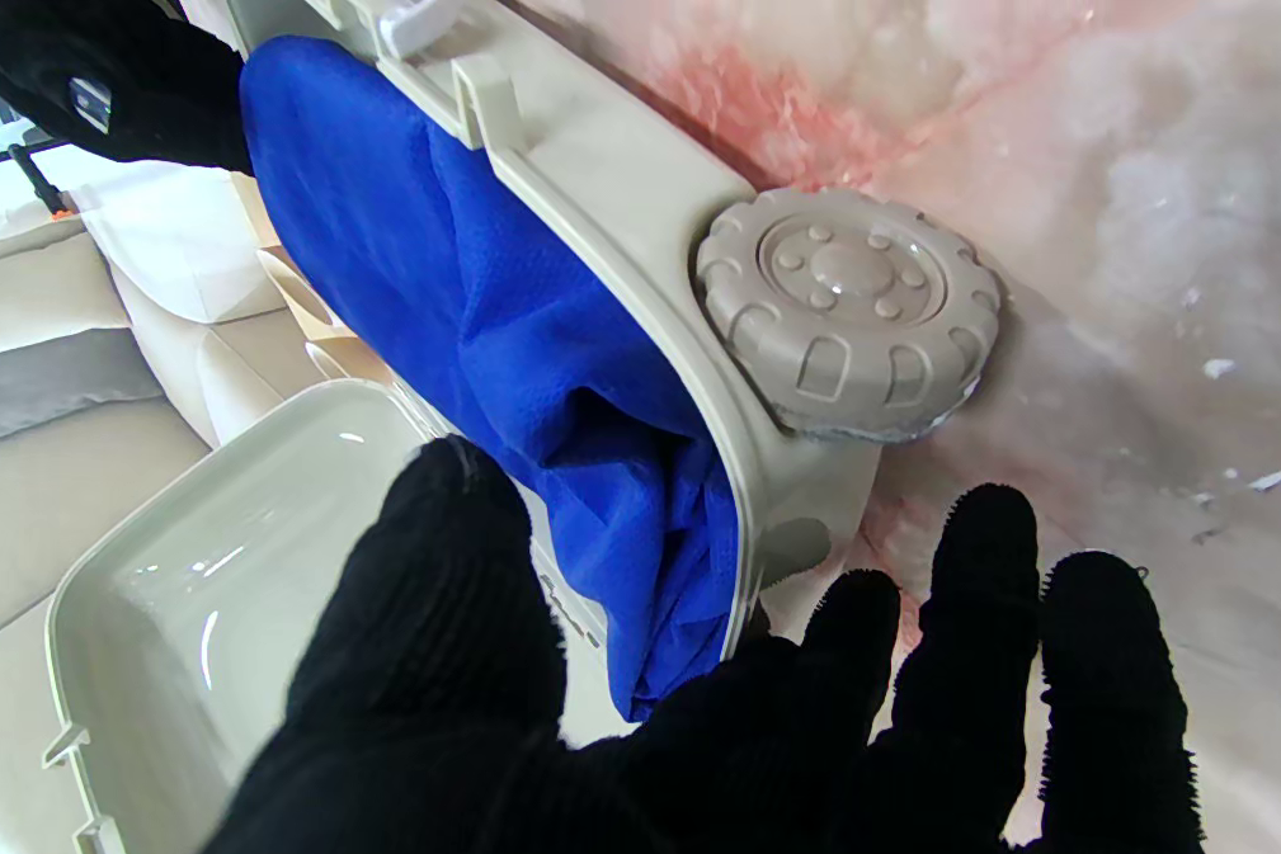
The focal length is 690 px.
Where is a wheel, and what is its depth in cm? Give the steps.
Position in the image: (847, 312)
Endpoints: (704, 299), (998, 332)
Span in pixels = √((998 - 704)² + (332 - 299)²) = 296 px
True span ≈ 5.2 cm
Depth = focal length · true span / span in pixels = 690 · 5.2 / 296 = 12.1 cm
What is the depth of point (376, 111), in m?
0.183
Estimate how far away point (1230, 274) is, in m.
0.106
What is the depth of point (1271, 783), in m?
0.144
